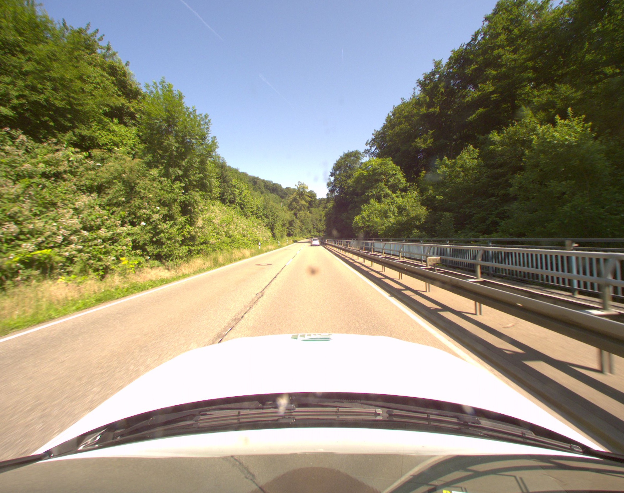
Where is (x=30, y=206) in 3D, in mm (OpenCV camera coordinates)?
(-8362, -1175, 7360)

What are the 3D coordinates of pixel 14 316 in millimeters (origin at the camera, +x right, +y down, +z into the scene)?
(-5738, 1323, 4855)

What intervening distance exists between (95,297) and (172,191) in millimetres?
5780

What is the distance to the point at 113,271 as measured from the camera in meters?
8.97

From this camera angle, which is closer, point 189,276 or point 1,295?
point 1,295

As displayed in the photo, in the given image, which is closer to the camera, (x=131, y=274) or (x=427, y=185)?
(x=131, y=274)

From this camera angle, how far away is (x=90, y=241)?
8.43m

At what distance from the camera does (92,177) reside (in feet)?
32.9

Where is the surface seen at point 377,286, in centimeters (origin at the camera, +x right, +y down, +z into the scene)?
(203, 123, 804)

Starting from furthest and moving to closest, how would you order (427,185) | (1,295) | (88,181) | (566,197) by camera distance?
(427,185) > (566,197) > (88,181) > (1,295)

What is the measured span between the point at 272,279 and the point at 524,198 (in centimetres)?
1211

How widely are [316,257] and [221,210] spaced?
14.7 metres

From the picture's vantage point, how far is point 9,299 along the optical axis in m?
5.30

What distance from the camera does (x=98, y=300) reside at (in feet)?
20.8

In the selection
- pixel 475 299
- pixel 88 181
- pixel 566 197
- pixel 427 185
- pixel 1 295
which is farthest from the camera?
pixel 427 185

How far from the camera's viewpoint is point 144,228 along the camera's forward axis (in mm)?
10594

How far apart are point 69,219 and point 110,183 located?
3189 mm

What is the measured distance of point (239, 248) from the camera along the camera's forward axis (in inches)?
897

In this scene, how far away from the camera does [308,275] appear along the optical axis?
10553mm

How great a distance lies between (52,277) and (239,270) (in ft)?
22.6

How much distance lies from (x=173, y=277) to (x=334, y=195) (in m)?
64.6

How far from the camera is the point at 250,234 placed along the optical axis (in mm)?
29315

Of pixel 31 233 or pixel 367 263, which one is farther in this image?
pixel 367 263
